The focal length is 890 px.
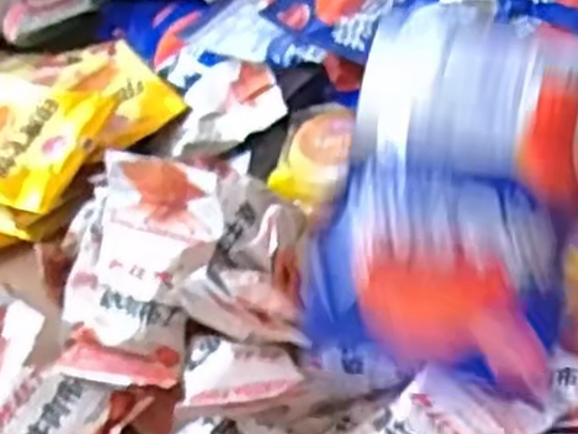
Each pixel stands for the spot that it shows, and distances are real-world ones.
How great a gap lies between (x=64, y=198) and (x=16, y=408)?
151mm

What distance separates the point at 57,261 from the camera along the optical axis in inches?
24.79

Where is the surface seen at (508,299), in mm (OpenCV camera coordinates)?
(95, 35, 372)

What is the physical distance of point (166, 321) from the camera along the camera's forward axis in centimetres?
56.5

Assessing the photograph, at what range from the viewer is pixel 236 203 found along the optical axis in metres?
0.591

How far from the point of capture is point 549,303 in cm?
37.4

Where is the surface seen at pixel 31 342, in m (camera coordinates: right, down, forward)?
(-0.151, 0.078, 0.598)

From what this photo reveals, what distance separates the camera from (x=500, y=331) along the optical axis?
37.5 centimetres

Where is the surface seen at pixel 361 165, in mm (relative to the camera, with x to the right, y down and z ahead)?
(35, -23, 404)

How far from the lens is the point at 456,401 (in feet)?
1.618

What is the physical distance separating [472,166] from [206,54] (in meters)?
0.386

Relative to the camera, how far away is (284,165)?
624 millimetres

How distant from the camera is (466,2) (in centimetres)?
70.7

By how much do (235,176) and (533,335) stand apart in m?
0.275

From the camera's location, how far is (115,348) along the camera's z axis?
0.569 metres
